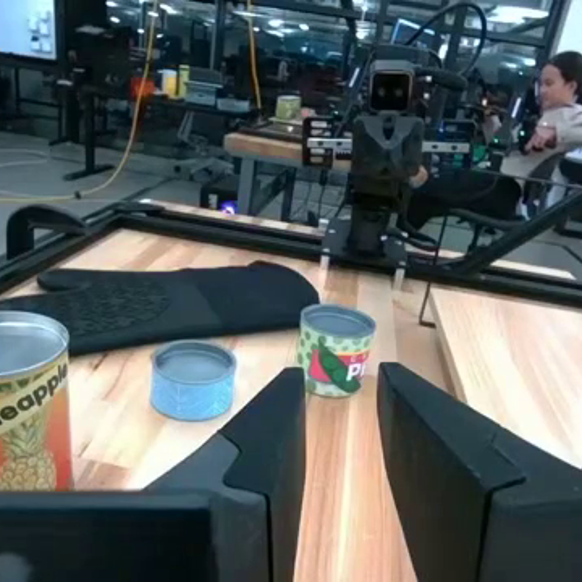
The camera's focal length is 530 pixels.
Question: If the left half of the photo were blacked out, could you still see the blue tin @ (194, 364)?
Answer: No.

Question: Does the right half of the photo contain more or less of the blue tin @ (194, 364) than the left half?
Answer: Less.

